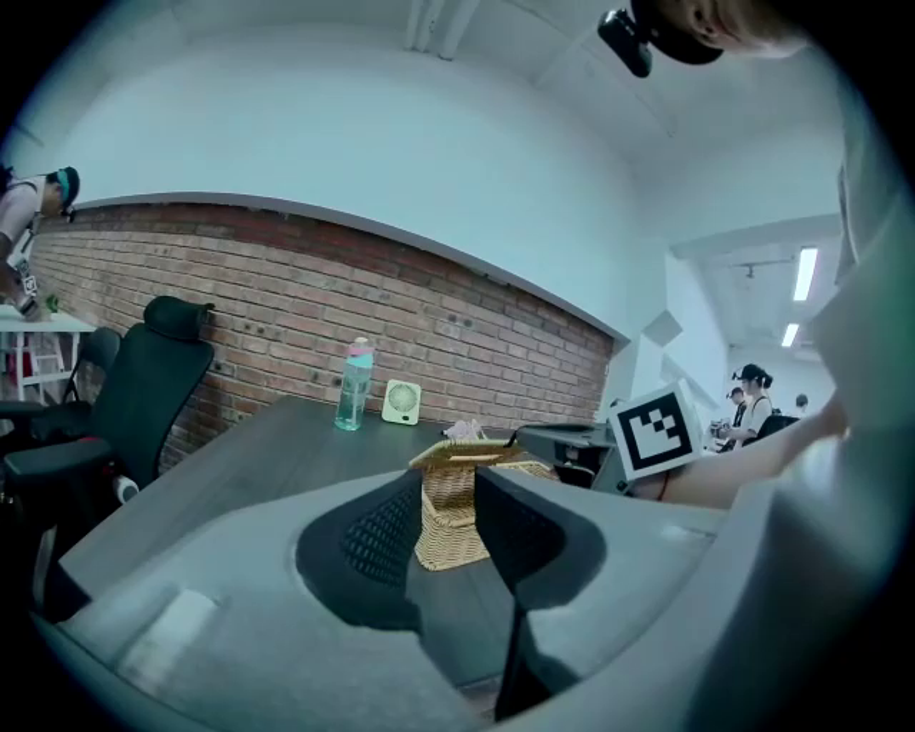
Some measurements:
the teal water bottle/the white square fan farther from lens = white square fan
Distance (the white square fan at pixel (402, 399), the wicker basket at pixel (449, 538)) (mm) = 626
